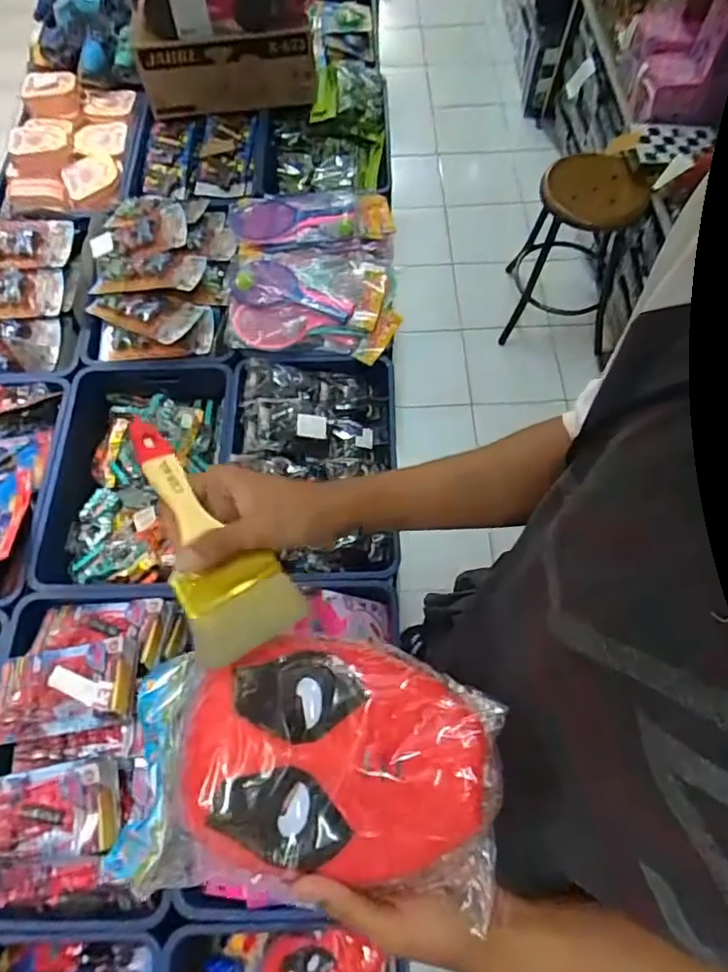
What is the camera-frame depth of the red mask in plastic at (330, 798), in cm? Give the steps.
Edges: (106, 861), (494, 861)
Real span across the line of sight ≈ 24.9 cm
Span in pixels = 494 − 106 = 388 px
Focal length ≈ 590 px
Distance from the camera = focal length × real span ÷ span in pixels = 590 × 24.9 ÷ 388 = 37.9 cm
